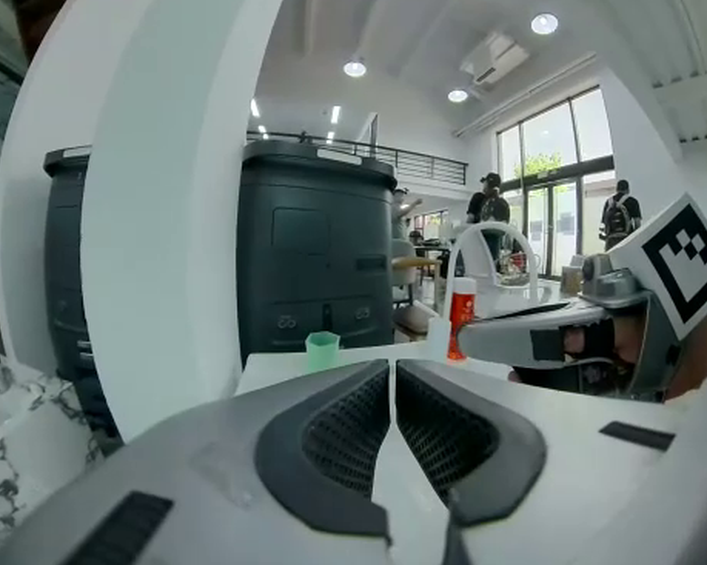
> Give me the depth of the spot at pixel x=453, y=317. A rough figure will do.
The spot at pixel x=453, y=317 sits about 539 mm away.
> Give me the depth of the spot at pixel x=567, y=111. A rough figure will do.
The spot at pixel x=567, y=111 sits about 3044 mm away.
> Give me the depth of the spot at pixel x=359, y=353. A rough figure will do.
The spot at pixel x=359, y=353 sits about 575 mm away.
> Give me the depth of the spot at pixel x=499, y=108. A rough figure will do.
The spot at pixel x=499, y=108 sits about 4192 mm away.
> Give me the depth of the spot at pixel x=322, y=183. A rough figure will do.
The spot at pixel x=322, y=183 sits about 622 mm away.
